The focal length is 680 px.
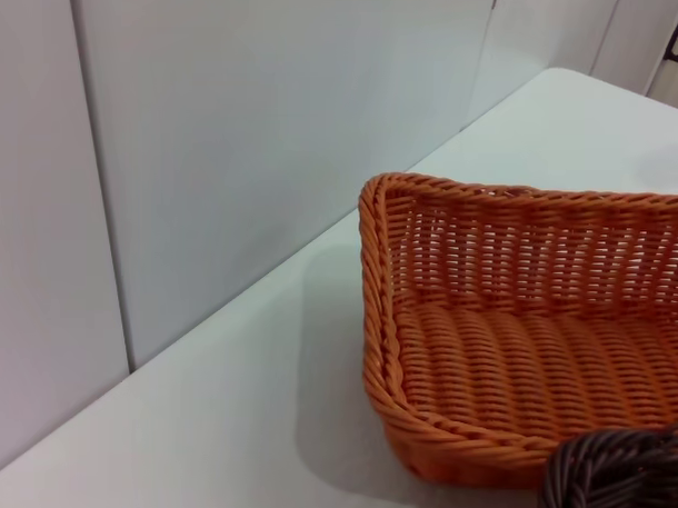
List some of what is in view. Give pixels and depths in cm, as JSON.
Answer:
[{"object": "brown basket", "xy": [619, 481], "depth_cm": 29.2}]

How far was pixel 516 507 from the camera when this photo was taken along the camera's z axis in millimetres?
363

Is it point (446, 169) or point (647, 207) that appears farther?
point (446, 169)

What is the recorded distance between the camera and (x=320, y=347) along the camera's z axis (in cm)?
43.5

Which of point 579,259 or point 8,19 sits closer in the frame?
point 8,19

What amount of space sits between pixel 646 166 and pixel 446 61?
0.23 m

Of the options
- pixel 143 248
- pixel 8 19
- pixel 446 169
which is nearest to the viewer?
pixel 8 19

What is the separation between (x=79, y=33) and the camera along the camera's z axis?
275 mm

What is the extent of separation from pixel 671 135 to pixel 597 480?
0.51 metres

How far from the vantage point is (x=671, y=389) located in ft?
1.42

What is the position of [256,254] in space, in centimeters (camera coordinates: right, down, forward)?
(-5.6, 0.0, 45.9)

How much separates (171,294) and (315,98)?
152 millimetres

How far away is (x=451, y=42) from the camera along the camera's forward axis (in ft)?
1.82

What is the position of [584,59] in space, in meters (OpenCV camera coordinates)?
(0.315, -0.251, 0.888)

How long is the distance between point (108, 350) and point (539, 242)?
0.28 m

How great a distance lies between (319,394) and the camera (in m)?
0.41

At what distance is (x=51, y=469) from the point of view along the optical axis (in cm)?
35.5

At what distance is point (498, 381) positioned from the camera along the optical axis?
1.366ft
